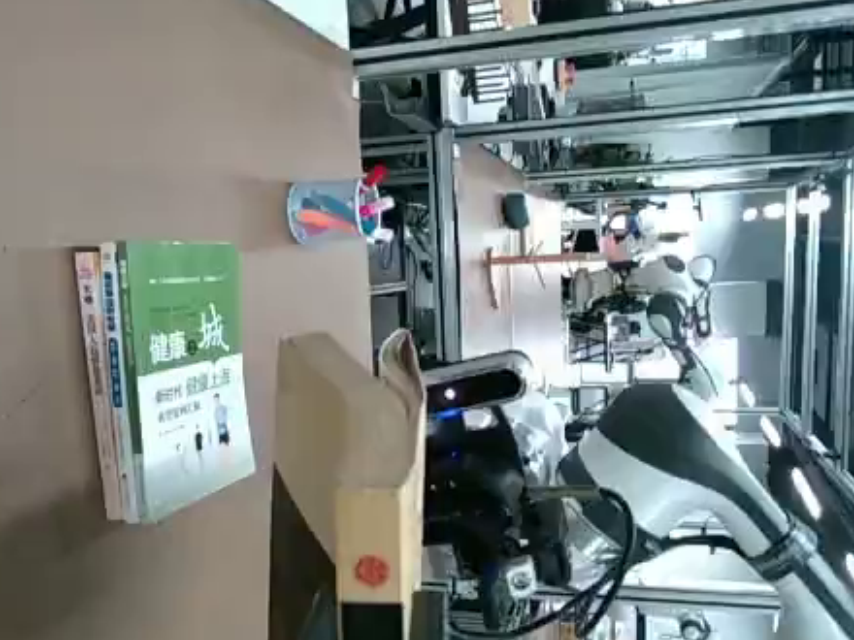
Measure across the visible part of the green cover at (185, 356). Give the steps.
Physical size ≈ 23.5 cm
Edges: (178, 243), (196, 499)
Apparent size = sqrt((196 - 178)^2 + (499 - 243)^2) = 257 px
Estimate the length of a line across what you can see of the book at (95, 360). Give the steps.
Physical size ≈ 22.9 cm
Edges: (86, 250), (110, 518)
Apparent size = sqrt((110 - 86)^2 + (518 - 250)^2) = 269 px
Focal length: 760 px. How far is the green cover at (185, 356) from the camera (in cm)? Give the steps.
Depth = focal length * physical size / apparent size = 760 * 23.5 / 257 = 69.5 cm
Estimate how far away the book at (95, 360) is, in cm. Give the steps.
Depth = focal length * physical size / apparent size = 760 * 22.9 / 269 = 64.7 cm
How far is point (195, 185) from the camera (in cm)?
77.9
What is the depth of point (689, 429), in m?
0.539
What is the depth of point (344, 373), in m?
0.176
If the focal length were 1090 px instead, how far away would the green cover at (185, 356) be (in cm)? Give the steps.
Depth = focal length * physical size / apparent size = 1090 * 23.5 / 257 = 99.7 cm
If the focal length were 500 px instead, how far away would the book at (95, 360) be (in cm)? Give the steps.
Depth = focal length * physical size / apparent size = 500 * 22.9 / 269 = 42.6 cm
